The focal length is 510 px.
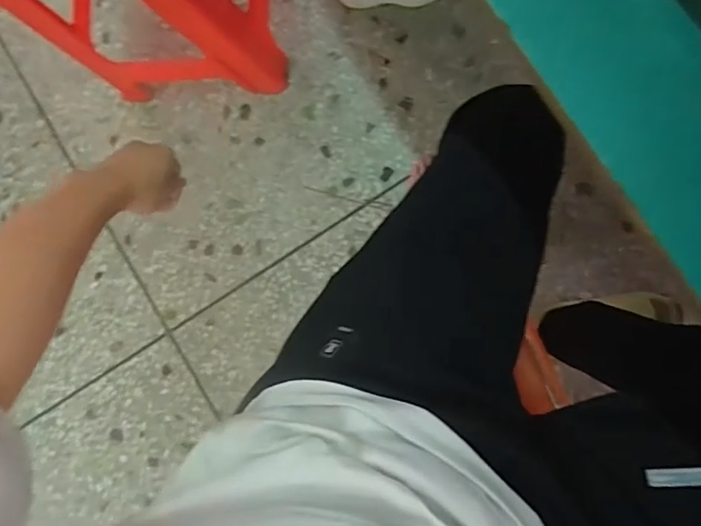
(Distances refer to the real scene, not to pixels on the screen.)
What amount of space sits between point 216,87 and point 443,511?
100.3cm

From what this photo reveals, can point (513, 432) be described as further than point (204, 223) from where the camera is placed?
No

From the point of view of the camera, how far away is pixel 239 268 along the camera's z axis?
1084mm

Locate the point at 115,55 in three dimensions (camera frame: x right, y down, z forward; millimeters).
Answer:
(-525, -471, 1180)

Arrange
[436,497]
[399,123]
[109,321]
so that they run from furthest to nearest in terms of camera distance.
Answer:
[109,321] > [399,123] > [436,497]

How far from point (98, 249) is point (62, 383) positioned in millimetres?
287

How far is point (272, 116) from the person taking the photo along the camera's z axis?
1077mm

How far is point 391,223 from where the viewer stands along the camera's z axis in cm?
49.4

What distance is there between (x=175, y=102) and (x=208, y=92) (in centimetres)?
7.5

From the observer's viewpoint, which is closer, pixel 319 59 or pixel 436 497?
pixel 436 497

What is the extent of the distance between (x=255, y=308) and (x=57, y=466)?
20.55 inches

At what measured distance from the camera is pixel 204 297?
1101 millimetres

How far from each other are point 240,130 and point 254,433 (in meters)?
0.846

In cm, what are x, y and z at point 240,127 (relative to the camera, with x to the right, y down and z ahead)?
(-22.8, -28.9, 108.9)

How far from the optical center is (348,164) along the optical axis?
1.042 meters

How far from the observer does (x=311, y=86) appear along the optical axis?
1.067 meters

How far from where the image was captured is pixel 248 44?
925mm

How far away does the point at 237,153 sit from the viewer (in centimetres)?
108.9

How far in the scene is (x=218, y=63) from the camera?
3.039ft

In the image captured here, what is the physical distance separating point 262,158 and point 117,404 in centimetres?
58.5

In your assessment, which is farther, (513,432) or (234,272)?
(234,272)

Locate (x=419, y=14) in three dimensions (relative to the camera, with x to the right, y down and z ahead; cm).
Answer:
(14.2, -51.1, 99.9)

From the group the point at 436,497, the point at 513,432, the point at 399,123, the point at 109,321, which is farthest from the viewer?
the point at 109,321
